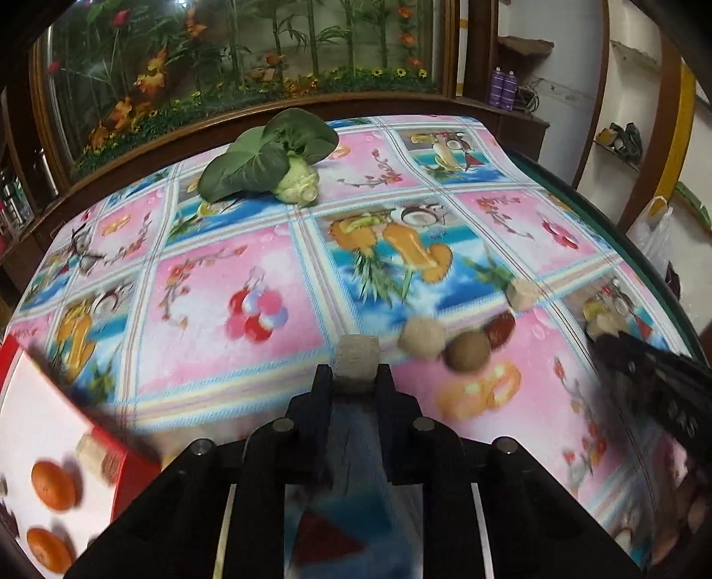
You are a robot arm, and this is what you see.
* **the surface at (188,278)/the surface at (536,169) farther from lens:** The surface at (536,169).
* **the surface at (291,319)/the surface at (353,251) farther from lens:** The surface at (353,251).
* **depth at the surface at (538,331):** 0.138 metres.
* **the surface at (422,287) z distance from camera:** 0.162 metres.
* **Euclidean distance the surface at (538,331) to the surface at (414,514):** 0.123 metres.
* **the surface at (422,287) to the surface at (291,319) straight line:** 0.079 metres.
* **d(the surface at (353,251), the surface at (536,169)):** 0.342 metres.
